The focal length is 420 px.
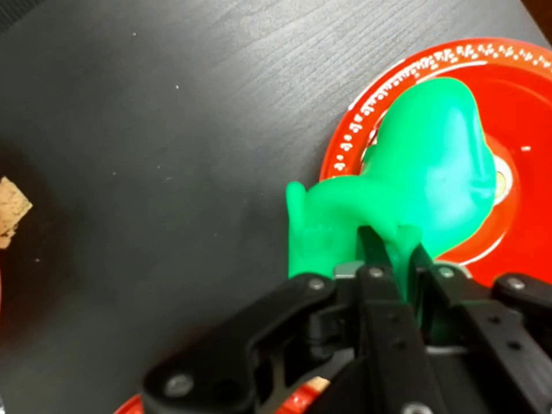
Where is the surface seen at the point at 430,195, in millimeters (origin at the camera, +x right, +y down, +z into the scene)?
(61, -4, 162)

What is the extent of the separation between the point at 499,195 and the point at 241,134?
17.1cm

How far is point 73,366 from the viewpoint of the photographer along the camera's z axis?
11.24 inches

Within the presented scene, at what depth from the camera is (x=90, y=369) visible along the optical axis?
286mm

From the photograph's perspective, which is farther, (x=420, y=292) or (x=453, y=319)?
(x=420, y=292)

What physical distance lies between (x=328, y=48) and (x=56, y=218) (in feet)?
0.651

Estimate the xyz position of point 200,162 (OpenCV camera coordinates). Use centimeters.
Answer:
(-4.7, -2.8, 26.8)

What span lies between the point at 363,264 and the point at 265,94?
0.161m

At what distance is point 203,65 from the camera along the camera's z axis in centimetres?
25.9

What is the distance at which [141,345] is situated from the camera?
284 mm

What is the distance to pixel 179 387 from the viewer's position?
0.085 metres

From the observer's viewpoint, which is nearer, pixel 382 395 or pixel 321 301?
pixel 382 395

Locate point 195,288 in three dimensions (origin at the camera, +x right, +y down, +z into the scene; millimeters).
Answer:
(-52, 53, 278)

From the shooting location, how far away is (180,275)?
0.277m

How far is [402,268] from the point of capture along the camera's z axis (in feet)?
0.482

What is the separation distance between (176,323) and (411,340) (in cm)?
21.9

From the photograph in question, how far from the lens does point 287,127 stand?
265mm

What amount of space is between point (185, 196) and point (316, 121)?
95 millimetres

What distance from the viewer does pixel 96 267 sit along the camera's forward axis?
10.89 inches

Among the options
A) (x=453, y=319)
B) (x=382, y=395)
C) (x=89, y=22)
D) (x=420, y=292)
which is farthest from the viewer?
(x=89, y=22)

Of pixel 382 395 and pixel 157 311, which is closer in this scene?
pixel 382 395

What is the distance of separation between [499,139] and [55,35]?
0.276 meters

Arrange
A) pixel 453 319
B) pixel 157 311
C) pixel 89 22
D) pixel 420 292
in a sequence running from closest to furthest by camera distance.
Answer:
1. pixel 453 319
2. pixel 420 292
3. pixel 89 22
4. pixel 157 311
